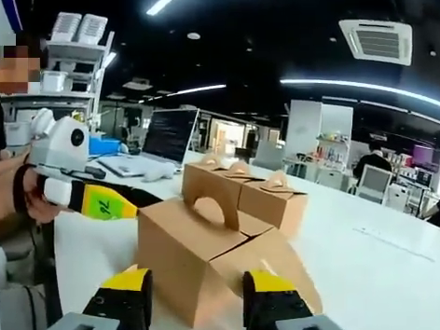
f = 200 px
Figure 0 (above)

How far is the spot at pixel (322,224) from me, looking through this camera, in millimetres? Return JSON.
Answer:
{"estimate_mm": 424}
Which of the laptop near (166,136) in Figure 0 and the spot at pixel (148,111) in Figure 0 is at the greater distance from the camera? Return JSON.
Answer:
{"estimate": "spot at pixel (148,111) in Figure 0"}
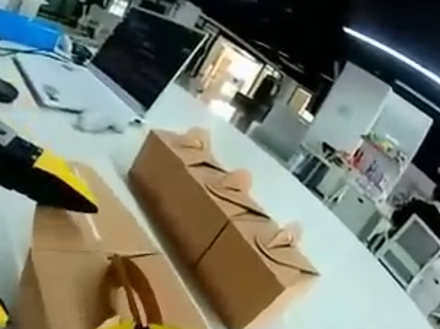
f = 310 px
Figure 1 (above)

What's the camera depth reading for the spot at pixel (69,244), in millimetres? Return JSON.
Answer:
{"estimate_mm": 154}
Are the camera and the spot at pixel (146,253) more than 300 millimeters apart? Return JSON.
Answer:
{"estimate": false}
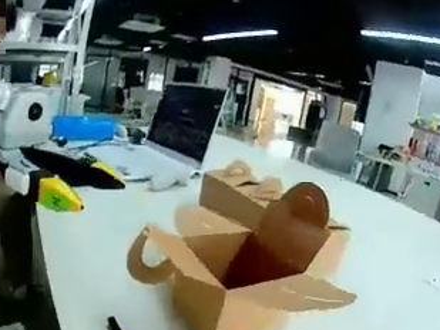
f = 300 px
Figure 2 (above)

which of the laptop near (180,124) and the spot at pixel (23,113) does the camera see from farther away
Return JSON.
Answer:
{"estimate": "laptop near (180,124)"}
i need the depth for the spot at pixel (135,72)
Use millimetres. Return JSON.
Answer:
{"estimate_mm": 5632}
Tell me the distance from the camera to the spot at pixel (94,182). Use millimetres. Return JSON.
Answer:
{"estimate_mm": 332}
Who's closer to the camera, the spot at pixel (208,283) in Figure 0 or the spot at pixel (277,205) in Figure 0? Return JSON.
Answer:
{"estimate": "spot at pixel (208,283) in Figure 0"}
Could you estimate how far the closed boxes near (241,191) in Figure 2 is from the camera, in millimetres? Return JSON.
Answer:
{"estimate_mm": 514}
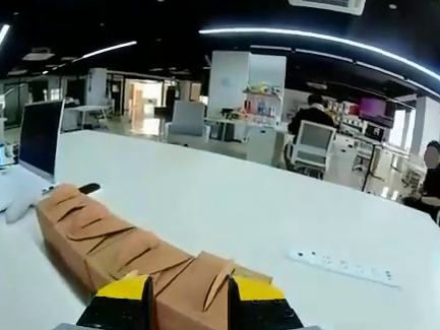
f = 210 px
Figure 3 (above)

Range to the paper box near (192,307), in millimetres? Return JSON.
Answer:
{"estimate_mm": 167}
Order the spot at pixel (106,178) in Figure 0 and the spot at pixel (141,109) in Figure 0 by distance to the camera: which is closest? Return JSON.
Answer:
{"estimate": "spot at pixel (106,178) in Figure 0"}
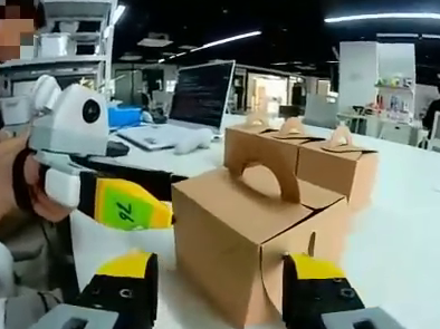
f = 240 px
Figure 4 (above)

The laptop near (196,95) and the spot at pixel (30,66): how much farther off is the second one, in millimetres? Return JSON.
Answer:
{"estimate_mm": 587}
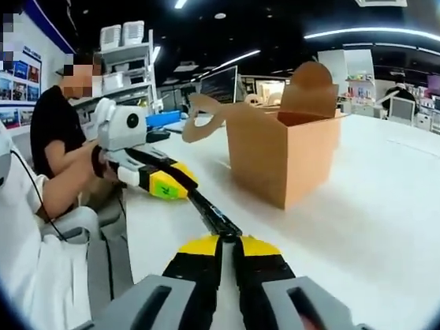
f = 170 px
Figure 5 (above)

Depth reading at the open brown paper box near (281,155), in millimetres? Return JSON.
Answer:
{"estimate_mm": 136}
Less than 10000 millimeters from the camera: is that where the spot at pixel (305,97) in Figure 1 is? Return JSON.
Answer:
{"estimate": true}
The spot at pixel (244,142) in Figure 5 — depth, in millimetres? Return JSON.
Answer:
{"estimate_mm": 179}
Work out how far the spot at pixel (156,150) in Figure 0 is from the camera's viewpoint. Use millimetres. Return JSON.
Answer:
{"estimate_mm": 862}
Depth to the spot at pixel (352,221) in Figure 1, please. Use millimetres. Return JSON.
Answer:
{"estimate_mm": 2953}
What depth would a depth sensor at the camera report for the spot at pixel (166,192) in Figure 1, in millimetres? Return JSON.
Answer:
{"estimate_mm": 394}
